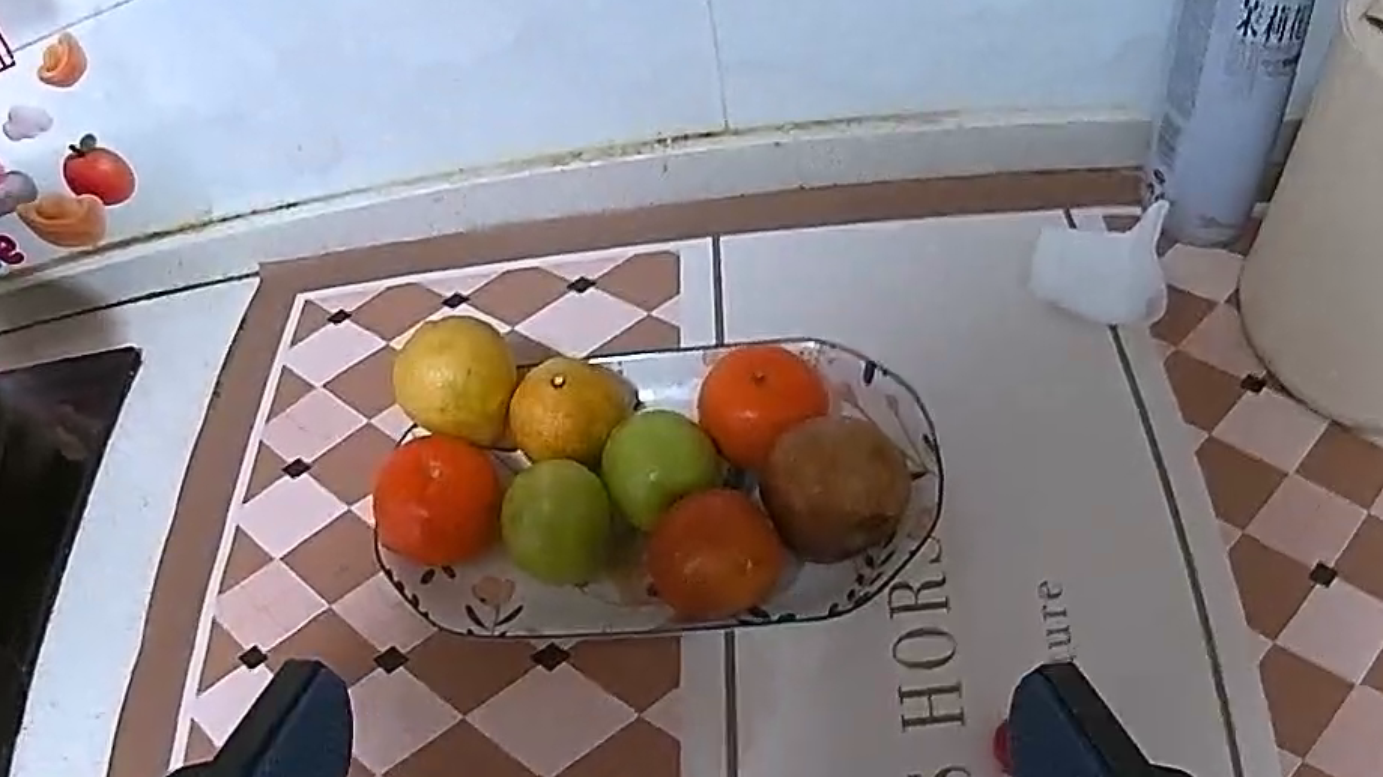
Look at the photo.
Input: If a pan meant to centre the yellow lemon went the wrong way, which edge of the view would the yellow lemon drift toward, left or right?
Output: left
Input: Suppose the yellow lemon leans over sideways onto the brown kiwi. Which side of the yellow lemon should be propped, right or left, camera's view?
Output: right
Input: If the yellow-orange citrus and the brown kiwi were packed in a box in reverse order from how the photo shows them, which side would the yellow-orange citrus be on, right or left?
Output: right
